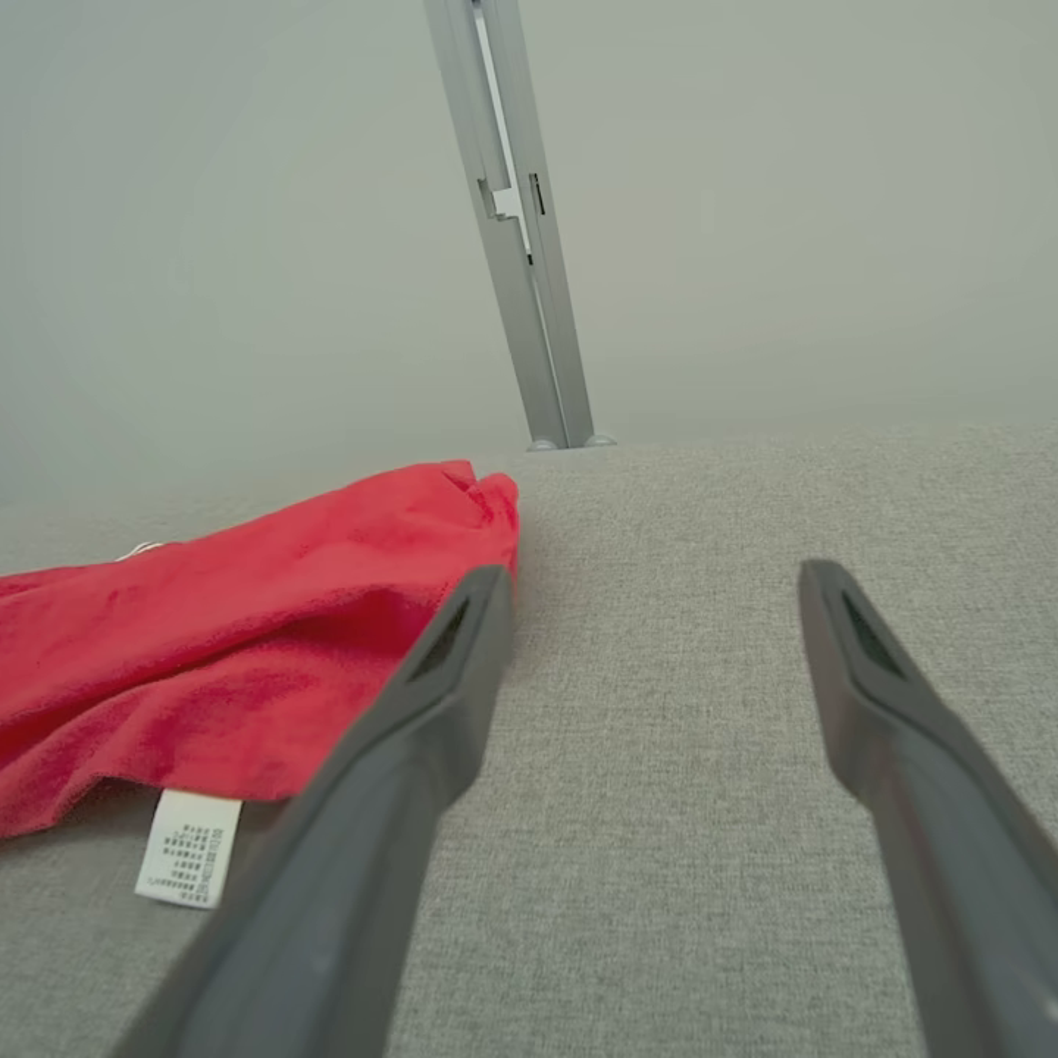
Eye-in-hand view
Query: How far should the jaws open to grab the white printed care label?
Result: About 26 mm.
